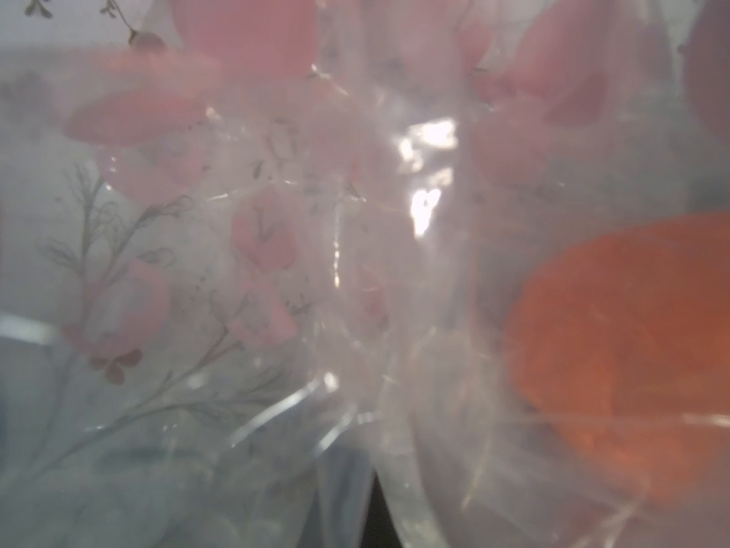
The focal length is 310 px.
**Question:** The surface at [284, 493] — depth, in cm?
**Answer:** roughly 9.3 cm

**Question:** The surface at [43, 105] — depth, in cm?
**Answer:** roughly 8.9 cm

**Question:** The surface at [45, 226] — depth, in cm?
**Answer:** roughly 8.6 cm

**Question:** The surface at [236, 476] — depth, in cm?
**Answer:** roughly 9.0 cm

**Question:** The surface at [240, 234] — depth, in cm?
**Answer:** roughly 9.8 cm

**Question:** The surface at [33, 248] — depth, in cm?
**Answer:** roughly 8.4 cm

